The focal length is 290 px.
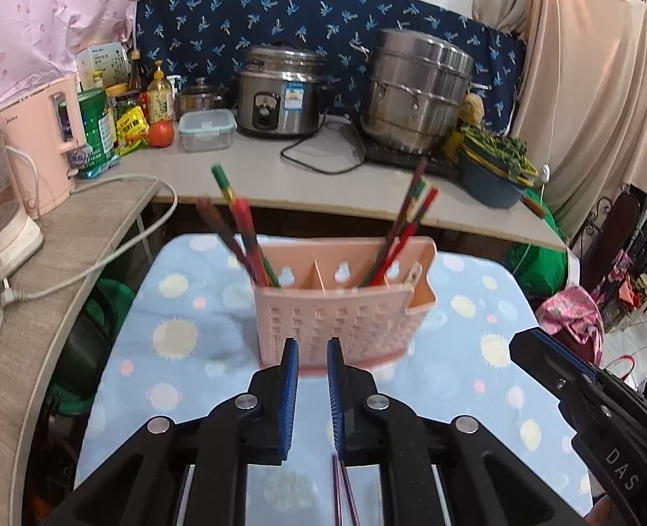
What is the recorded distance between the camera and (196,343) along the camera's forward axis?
12.87 inches

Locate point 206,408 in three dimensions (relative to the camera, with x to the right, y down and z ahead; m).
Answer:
(-0.127, 0.159, 0.269)

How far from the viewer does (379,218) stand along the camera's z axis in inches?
23.14

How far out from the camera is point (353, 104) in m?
0.978

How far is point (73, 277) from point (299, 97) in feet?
2.132

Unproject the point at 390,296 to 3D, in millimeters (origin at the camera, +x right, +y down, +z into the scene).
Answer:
(58, 29, 245)

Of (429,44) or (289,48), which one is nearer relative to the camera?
(429,44)

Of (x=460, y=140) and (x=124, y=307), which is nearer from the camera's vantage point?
(x=124, y=307)

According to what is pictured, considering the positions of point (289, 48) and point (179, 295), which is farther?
point (289, 48)

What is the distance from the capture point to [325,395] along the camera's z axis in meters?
0.303

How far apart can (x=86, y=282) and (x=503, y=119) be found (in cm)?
125.2

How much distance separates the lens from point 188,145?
619 mm

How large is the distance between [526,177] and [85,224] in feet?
3.153

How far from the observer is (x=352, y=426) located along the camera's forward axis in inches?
2.78

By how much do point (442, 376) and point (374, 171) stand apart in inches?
20.08

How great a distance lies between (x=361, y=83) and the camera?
0.908 m

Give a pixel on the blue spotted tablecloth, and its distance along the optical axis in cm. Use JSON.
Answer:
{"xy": [180, 337], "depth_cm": 32.8}

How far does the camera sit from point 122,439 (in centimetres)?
21.4
